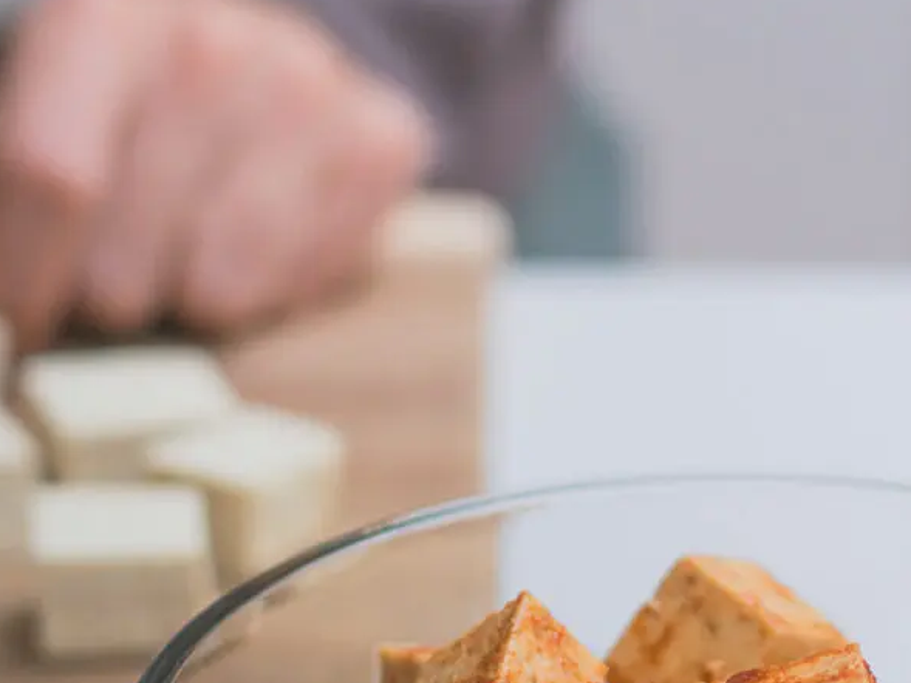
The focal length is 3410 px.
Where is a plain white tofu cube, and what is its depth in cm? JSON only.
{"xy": [118, 404], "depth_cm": 48.4}
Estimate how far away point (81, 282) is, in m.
0.535
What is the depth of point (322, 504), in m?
0.469
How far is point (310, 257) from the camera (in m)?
0.539
